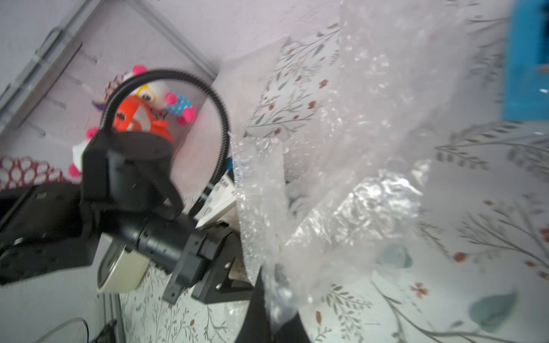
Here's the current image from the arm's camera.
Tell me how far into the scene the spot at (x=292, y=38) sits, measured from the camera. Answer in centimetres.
46.8 cm.
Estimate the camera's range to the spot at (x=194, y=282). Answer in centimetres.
17.5 cm.
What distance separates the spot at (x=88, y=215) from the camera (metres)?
0.176 m.
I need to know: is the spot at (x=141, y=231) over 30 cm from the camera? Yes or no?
No.
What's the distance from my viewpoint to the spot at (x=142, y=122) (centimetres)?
54.3 cm.
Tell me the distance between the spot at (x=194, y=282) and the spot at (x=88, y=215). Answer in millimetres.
114 mm.
